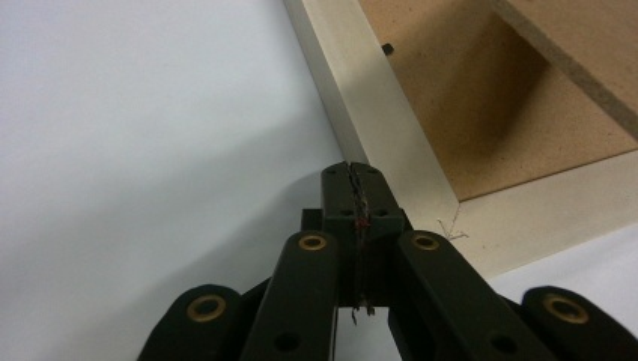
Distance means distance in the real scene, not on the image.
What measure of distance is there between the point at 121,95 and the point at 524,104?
0.191 metres

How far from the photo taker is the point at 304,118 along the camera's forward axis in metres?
0.149

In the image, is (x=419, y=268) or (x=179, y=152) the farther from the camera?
(x=179, y=152)

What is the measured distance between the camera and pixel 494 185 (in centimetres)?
13.4

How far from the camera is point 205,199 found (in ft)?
0.423

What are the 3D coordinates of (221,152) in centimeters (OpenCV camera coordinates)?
(-4.0, -1.2, 13.6)

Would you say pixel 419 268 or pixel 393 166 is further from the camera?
pixel 393 166

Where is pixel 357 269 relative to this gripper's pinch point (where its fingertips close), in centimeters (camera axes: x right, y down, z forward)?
(0.0, 1.5, -3.2)

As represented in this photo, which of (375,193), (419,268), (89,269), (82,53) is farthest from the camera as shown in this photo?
(82,53)

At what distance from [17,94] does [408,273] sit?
16.2 centimetres

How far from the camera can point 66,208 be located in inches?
4.70

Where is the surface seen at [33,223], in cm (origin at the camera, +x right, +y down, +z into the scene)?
(-10.2, 1.5, 11.6)

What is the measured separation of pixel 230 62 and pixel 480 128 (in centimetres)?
12.1

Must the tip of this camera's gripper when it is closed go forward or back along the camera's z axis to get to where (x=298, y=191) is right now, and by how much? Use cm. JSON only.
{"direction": "forward", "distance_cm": 2.4}

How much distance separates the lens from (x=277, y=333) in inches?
2.00

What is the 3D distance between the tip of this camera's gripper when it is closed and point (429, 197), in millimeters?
31

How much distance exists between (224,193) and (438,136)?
0.314 feet

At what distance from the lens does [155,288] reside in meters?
0.116

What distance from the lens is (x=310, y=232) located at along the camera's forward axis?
3.08 inches

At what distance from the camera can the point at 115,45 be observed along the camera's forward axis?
0.143m

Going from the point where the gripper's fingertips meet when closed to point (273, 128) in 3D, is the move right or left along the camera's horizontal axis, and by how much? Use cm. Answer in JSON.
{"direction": "left", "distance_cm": 3.0}

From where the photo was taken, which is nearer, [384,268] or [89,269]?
[384,268]

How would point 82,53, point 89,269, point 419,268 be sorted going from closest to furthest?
1. point 419,268
2. point 89,269
3. point 82,53

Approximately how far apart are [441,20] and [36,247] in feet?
0.679

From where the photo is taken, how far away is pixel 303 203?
13.6cm

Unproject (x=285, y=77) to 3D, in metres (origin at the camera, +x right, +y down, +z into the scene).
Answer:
(-0.016, -0.049, 0.153)
